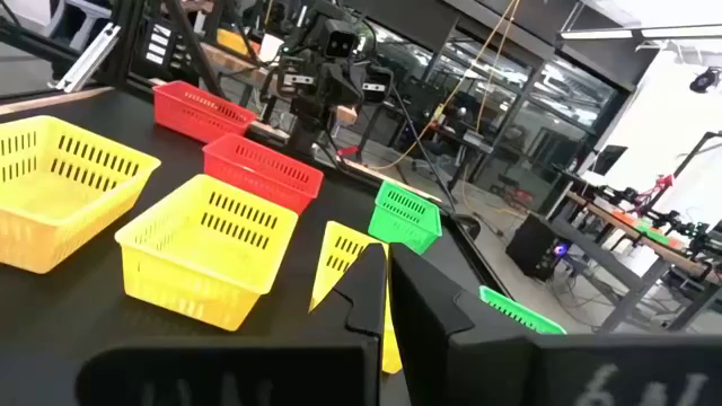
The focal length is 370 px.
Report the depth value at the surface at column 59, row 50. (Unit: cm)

64

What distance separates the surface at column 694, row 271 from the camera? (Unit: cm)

256

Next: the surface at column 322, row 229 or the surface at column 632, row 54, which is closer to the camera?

surface at column 322, row 229

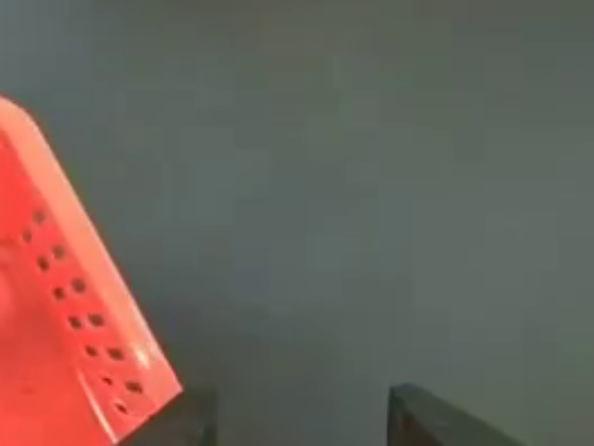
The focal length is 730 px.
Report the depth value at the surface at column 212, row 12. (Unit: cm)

21

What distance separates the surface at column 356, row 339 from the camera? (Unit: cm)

22

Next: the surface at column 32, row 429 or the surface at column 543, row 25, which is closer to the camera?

surface at column 32, row 429

